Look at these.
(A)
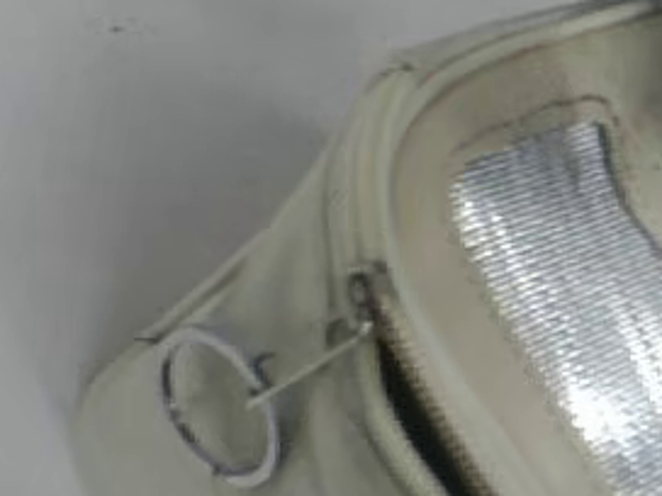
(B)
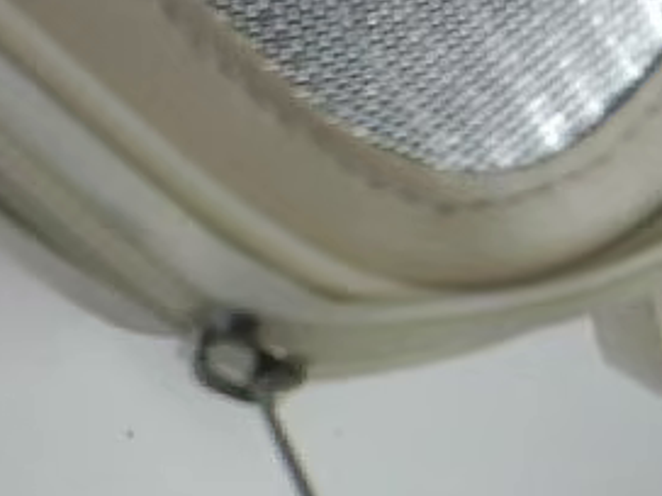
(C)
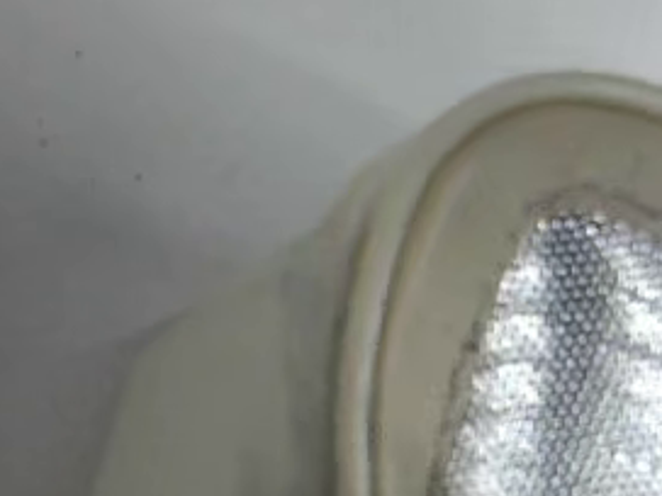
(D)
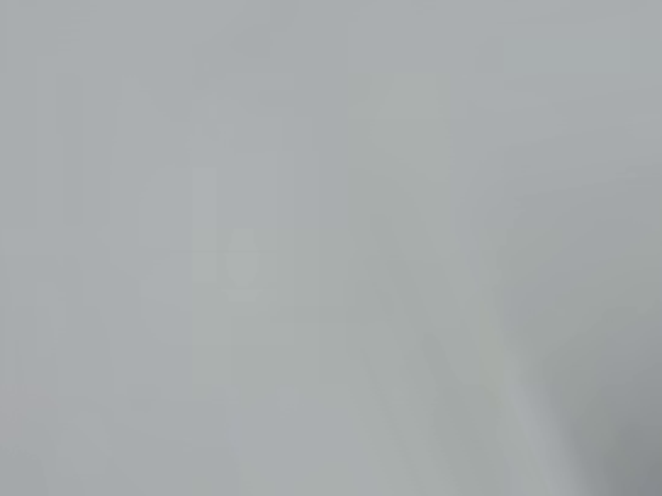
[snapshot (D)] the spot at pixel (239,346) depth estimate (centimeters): 42.7
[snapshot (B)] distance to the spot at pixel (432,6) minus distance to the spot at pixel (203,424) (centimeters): -13.3
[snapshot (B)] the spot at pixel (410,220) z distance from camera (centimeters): 11.7
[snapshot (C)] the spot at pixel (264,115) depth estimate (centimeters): 25.8
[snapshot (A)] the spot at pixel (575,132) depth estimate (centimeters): 21.1
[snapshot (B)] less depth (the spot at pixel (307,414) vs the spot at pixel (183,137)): spot at pixel (183,137)
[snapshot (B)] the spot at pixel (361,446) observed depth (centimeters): 25.9
